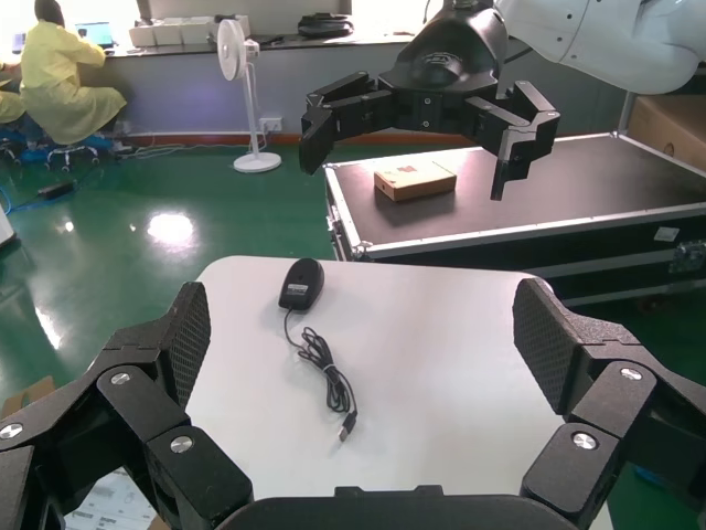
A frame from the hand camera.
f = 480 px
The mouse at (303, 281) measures 2.4 in across.
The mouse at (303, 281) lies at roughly 30.6 in from the camera.
